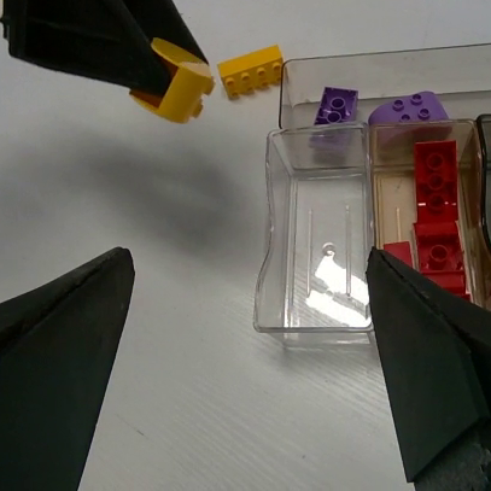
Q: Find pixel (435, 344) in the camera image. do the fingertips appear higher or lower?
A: higher
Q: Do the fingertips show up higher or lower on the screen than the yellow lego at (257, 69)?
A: lower
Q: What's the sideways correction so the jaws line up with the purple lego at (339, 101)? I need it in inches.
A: right 3
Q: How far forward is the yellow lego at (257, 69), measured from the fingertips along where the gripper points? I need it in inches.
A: 12
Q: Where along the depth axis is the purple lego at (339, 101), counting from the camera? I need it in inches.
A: 17
